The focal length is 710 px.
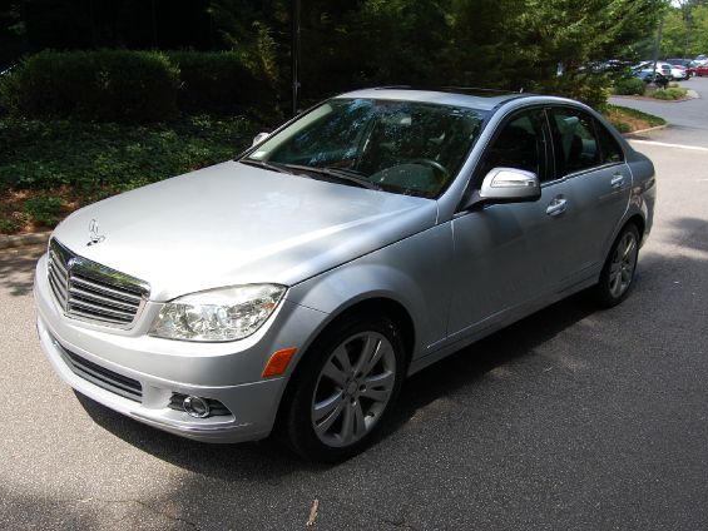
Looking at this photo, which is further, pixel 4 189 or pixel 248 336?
pixel 4 189

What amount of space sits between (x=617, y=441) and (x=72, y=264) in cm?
280

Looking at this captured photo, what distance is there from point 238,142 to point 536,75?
7649 millimetres

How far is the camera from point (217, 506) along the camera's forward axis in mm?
2931

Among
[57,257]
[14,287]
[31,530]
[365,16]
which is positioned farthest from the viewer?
[365,16]

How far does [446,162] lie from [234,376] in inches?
70.3

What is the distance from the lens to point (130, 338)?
287 centimetres

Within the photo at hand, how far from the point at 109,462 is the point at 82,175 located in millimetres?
6045

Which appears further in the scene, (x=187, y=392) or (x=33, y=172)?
(x=33, y=172)

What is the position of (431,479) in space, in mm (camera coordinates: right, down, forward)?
(353, 970, 3214)

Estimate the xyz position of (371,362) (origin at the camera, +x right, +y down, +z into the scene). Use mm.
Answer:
(82, 456, 3320)

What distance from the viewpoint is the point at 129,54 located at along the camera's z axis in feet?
36.8

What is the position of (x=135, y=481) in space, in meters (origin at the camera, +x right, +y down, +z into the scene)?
(-0.95, 0.94, 3.07)

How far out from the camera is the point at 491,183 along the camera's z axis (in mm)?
3704

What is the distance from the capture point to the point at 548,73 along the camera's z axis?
15912mm

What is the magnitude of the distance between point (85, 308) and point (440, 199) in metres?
1.79

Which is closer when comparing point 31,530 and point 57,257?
point 31,530

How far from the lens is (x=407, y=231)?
134 inches

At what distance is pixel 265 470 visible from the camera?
3.21 metres

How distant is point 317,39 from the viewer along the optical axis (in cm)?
1149

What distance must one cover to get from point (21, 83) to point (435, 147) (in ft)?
30.2

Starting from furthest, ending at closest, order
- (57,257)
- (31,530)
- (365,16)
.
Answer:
(365,16) > (57,257) > (31,530)

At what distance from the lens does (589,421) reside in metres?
3.82
